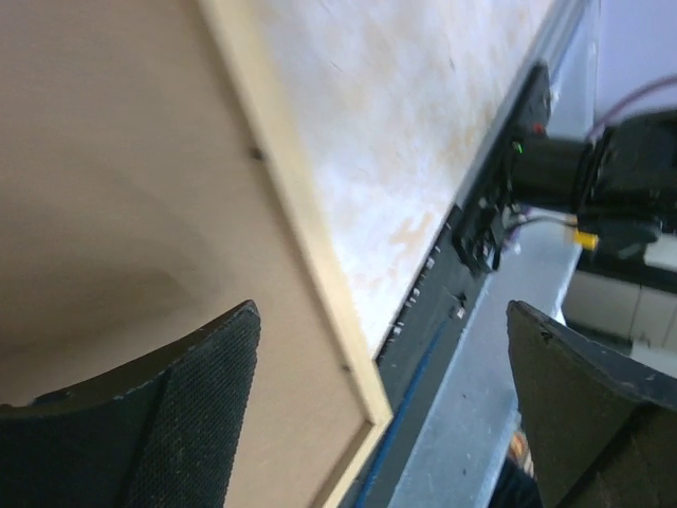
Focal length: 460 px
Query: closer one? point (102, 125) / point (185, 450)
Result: point (185, 450)
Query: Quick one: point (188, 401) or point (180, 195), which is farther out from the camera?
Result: point (180, 195)
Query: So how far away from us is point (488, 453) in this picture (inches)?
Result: 24.0 inches
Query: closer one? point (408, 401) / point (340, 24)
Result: point (340, 24)
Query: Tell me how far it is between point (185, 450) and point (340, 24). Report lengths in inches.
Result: 6.6 inches
